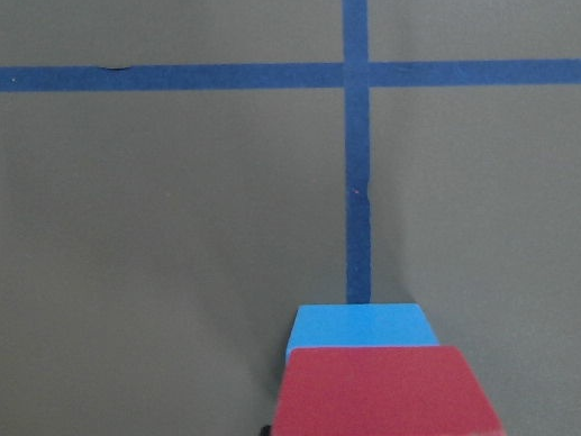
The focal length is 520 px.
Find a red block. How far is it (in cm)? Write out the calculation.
Position in the image: (416, 390)
Edge pixels: (280, 391), (482, 391)
Size in the image = 482 − 280 = 202 px
Actual size ≈ 5.0 cm
Depth = focal length × actual size ÷ size in the image = 520 × 5.0 ÷ 202 = 12.9 cm
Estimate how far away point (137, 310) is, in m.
0.21
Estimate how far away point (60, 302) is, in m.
0.21
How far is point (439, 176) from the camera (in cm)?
20.9
